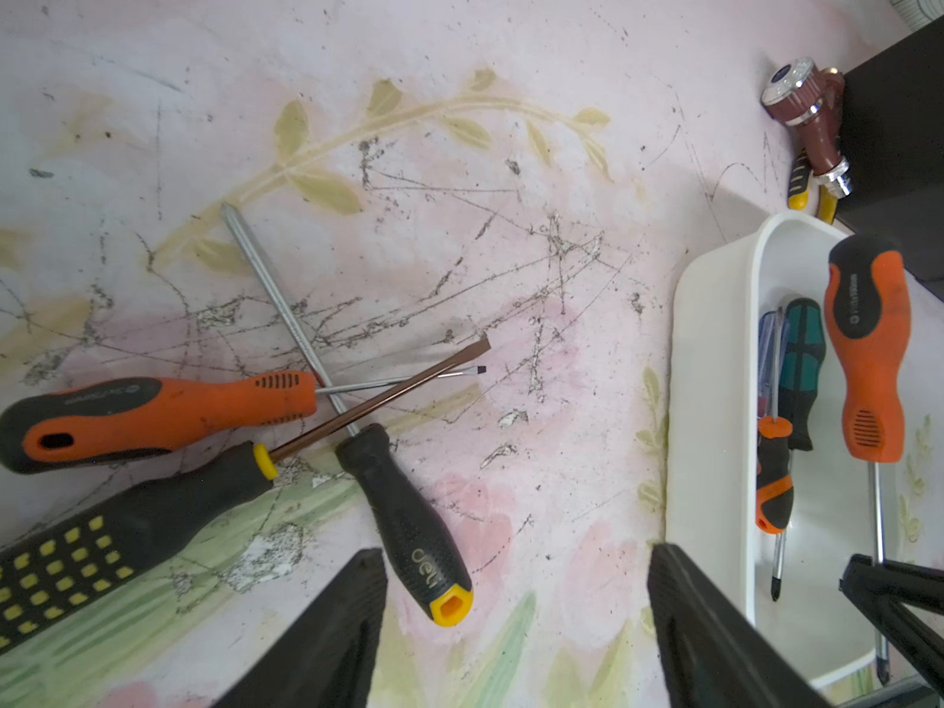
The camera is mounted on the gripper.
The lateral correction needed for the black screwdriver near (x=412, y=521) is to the left.
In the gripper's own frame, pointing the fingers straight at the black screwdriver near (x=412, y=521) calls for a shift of 4 cm left and 5 cm down.
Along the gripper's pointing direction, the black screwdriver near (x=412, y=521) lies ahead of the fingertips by 5 cm.
